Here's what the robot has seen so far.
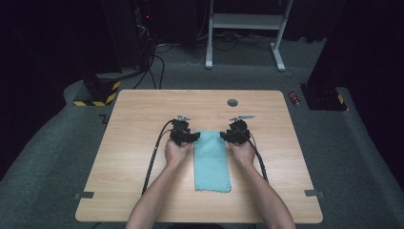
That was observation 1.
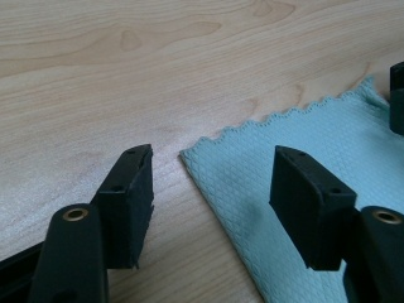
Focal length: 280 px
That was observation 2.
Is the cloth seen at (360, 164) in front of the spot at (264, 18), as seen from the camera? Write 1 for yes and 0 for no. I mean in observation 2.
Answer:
1
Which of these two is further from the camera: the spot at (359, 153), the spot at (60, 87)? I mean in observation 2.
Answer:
The spot at (359, 153).
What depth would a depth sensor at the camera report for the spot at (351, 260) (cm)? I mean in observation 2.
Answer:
Around 6.8cm.
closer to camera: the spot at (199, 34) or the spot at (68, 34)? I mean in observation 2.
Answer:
The spot at (68, 34).
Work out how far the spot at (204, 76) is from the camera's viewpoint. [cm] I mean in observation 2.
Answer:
Around 14.5cm.
